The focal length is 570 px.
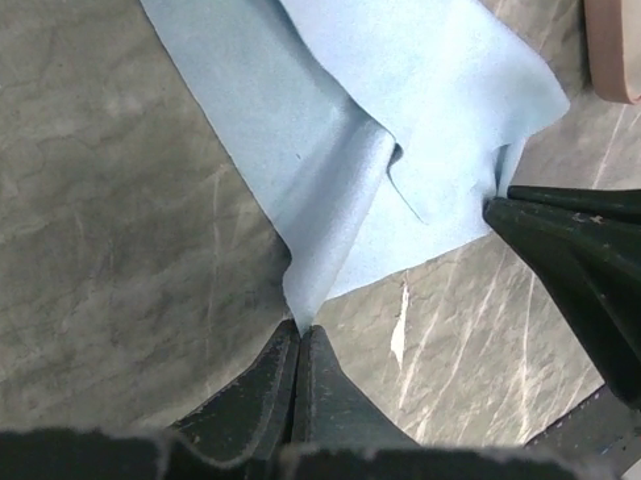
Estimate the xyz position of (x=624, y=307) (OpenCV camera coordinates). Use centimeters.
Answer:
(9.0, 2.0, 16.6)

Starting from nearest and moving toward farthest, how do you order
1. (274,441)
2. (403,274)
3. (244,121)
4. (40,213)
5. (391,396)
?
(274,441) < (40,213) < (244,121) < (403,274) < (391,396)

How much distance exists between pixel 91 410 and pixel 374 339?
9.4cm

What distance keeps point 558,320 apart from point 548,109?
0.121 meters

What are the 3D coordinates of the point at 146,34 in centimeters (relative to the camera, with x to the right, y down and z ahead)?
(-3.4, -4.1, 11.5)

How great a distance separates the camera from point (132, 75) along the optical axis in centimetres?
11.5

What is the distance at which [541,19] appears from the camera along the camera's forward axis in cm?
18.9

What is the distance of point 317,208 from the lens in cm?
15.3

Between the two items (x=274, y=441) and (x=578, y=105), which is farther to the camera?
(x=578, y=105)

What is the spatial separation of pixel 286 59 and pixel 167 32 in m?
0.031

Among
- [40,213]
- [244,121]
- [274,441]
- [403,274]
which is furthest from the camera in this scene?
[403,274]

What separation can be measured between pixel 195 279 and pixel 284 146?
0.131 ft

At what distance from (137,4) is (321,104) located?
52mm

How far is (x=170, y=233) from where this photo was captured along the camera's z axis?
0.132 m

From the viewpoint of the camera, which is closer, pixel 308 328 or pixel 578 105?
pixel 308 328

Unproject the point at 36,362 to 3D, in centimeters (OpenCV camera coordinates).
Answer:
(-6.2, 2.7, 12.2)

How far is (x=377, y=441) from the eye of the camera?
7.4 cm

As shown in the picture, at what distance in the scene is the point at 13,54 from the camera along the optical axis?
102 millimetres

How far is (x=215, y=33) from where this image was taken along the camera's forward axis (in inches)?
4.86

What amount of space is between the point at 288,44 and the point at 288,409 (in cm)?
8.7

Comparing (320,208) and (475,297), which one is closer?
(320,208)

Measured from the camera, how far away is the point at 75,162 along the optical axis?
0.114 meters

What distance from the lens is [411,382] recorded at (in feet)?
0.707
